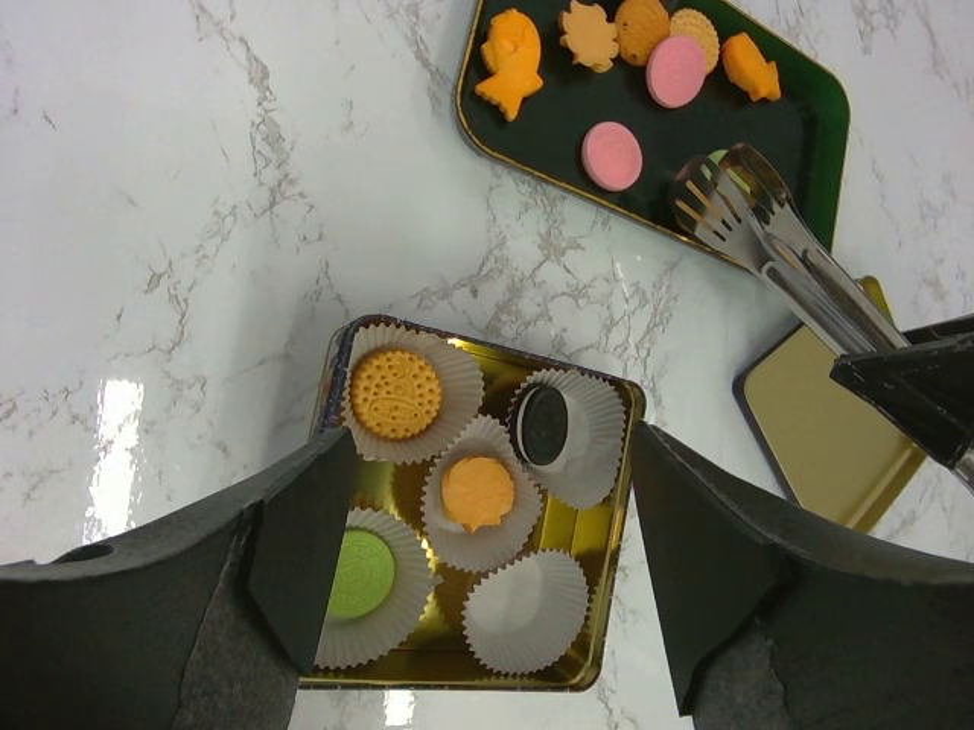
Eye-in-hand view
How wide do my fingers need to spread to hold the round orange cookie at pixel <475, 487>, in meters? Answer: About 0.040 meters, judging by the image.
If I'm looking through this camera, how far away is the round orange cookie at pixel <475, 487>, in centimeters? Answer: It's about 32.7 centimeters away.
